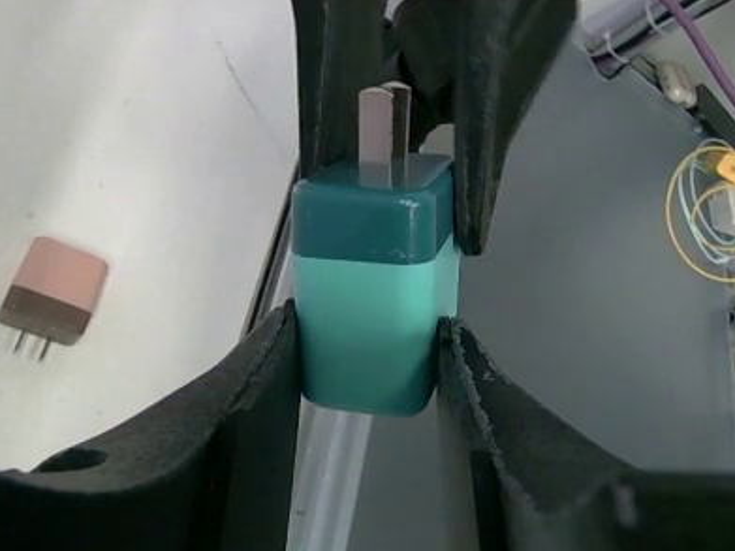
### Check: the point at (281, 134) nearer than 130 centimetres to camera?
Yes

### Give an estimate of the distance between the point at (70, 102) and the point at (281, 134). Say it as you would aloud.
Fourteen centimetres

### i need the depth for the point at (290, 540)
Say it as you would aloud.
Forty-four centimetres

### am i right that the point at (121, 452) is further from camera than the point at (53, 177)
No

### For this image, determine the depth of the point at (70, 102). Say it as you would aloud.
Forty-five centimetres

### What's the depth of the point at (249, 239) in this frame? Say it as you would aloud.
Forty-nine centimetres

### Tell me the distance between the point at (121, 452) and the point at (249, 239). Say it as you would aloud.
Forty-one centimetres

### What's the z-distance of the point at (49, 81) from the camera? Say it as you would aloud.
Forty-five centimetres

